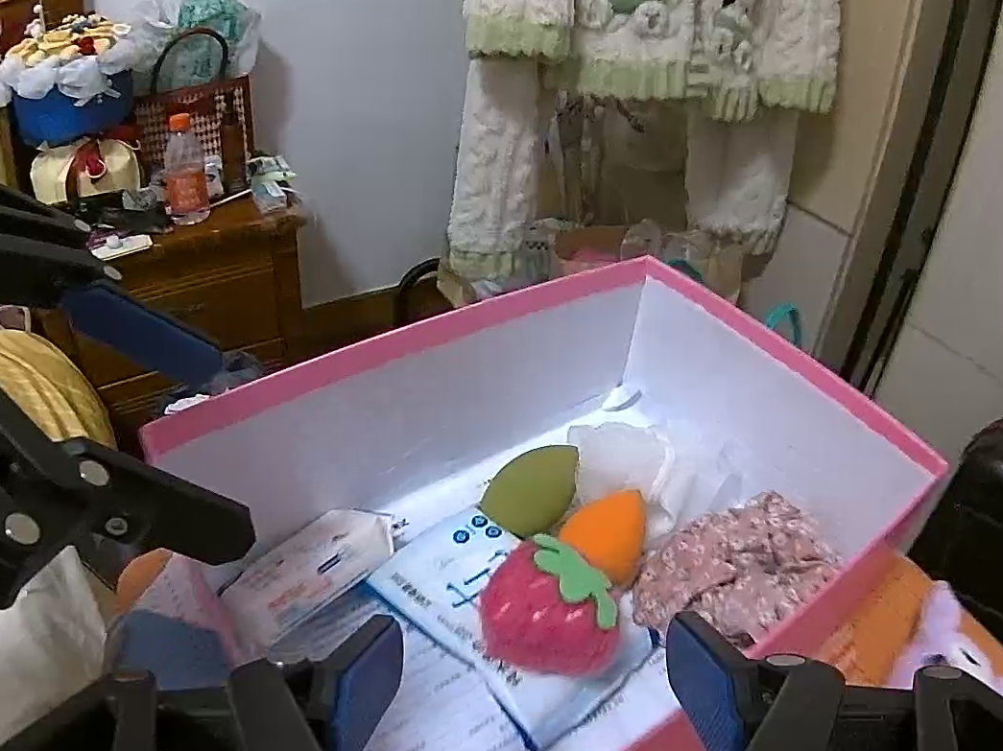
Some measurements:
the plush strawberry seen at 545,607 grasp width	5.4 centimetres
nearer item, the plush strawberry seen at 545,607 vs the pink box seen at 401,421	the plush strawberry
